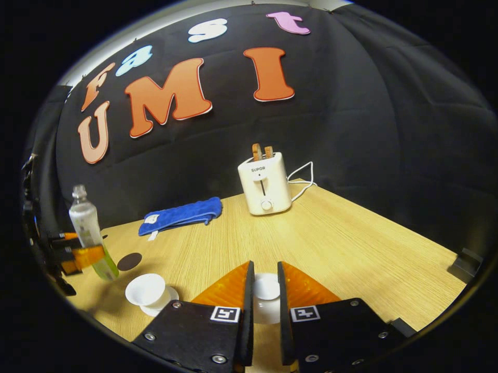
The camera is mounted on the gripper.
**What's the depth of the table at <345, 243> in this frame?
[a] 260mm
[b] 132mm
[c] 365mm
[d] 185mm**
[a]

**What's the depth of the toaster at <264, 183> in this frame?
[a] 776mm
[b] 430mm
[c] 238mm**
[b]

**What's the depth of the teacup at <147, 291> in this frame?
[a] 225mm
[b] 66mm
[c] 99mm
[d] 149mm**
[d]

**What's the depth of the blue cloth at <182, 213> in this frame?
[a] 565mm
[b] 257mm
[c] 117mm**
[a]

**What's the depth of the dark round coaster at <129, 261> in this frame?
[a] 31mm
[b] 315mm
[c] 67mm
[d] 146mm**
[b]

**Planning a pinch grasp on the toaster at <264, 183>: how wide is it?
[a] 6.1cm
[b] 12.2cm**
[b]

